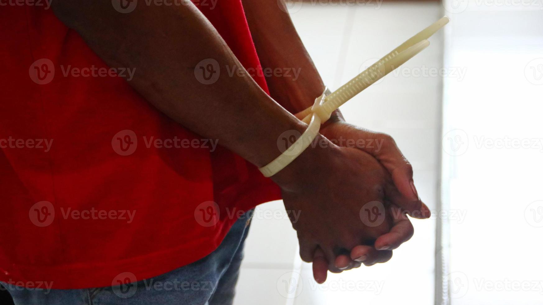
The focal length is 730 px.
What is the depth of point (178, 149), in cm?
59.1
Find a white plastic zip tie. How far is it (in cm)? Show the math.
Pixel: (349, 93)
Edge pixels: (261, 169), (445, 16)
Size in pixels = √((445 - 261)² + (169 - 16)²) = 239 px
Physical size ≈ 22.5 cm
Depth = focal length × physical size / size in pixels = 730 × 22.5 / 239 = 68.7 cm
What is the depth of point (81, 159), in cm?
55.4
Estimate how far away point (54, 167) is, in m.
0.551
